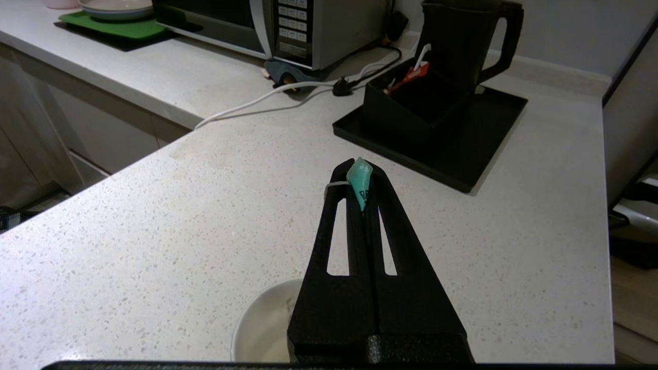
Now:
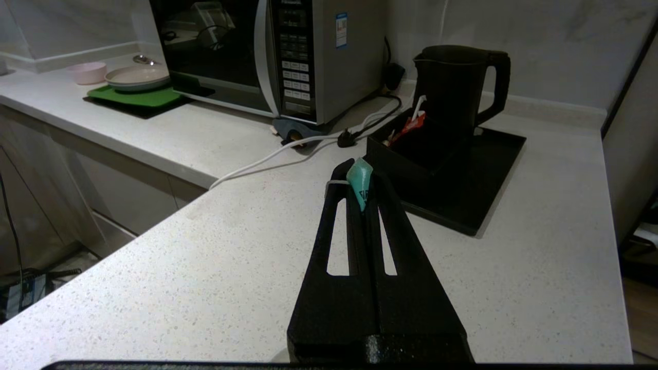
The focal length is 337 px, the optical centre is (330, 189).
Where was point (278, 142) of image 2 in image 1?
[269, 86]
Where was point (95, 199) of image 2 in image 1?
[71, 138]
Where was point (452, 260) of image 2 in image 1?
[445, 215]
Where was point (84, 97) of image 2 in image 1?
[55, 22]
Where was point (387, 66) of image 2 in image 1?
[390, 14]
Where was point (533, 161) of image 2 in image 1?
[532, 124]
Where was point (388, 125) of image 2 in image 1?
[389, 73]
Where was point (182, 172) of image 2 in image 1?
[165, 110]
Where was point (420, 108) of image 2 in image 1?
[423, 58]
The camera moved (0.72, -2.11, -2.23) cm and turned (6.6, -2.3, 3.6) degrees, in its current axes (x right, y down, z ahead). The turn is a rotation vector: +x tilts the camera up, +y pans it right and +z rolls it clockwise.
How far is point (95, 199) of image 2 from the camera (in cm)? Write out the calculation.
Same point in image 1: (71, 138)
Lens distortion: small
With the camera's turn undone = (71, 138) rotated by (-6.6, 2.3, -3.6) degrees = (92, 193)
Parallax in y = 193 - 199 = -6 px, too small to triangulate
Depth ~ 112.5 cm
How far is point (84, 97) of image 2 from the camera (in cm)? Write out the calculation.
Same point in image 1: (55, 22)
Lens distortion: small
With the camera's turn undone = (55, 22) rotated by (-6.6, 2.3, -3.6) degrees = (80, 88)
Parallax in y = 88 - 97 = -9 px, too small to triangulate
Depth ~ 99.8 cm
